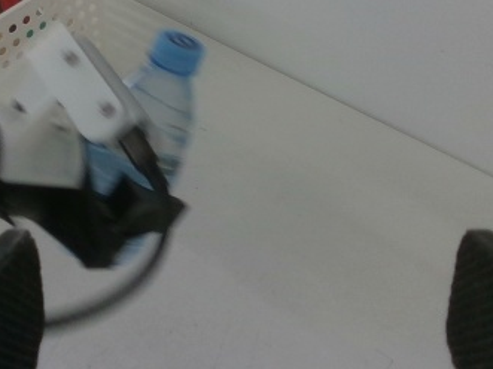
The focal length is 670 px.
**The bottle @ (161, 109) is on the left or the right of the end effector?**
Going by the photo, left.

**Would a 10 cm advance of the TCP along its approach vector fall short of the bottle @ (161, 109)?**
yes

